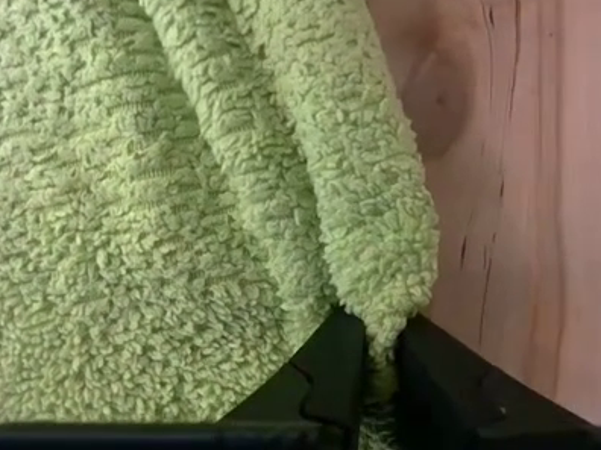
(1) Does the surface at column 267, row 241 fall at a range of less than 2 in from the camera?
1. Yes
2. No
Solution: 2
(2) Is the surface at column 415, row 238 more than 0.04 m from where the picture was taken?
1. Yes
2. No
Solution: 1
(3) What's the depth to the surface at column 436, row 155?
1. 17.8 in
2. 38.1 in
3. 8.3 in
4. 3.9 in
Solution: 4
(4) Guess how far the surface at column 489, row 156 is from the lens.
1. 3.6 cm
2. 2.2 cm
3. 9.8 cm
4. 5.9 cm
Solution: 3
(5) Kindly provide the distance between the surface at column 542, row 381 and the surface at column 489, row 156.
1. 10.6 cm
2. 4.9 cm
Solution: 2
